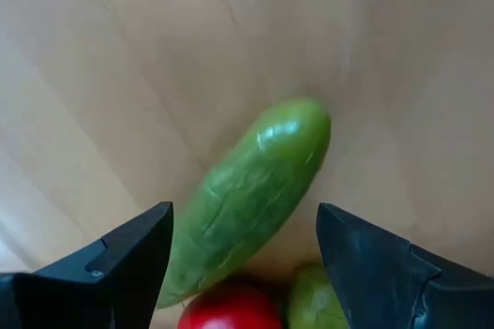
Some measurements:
Question: How far is the pod at [249, 202] from my fingertips? In cm, please. Just the number.
Answer: 1.9

